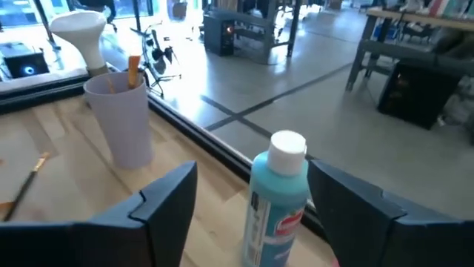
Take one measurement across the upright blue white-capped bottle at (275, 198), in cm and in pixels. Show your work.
Physical size ≈ 4.4 cm
Endpoints: (250, 196), (306, 202)
Size in the image = √((306 − 250)² + (202 − 196)²) = 56 px
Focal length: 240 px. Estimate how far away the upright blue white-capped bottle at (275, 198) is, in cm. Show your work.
Depth = focal length × physical size / size in the image = 240 × 4.4 / 56 = 18.9 cm
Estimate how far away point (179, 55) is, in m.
3.470
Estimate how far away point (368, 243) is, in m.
0.067
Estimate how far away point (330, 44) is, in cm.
415.5
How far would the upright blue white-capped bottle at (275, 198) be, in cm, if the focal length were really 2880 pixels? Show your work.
Depth = focal length × physical size / size in the image = 2880 × 4.4 / 56 = 226.3 cm
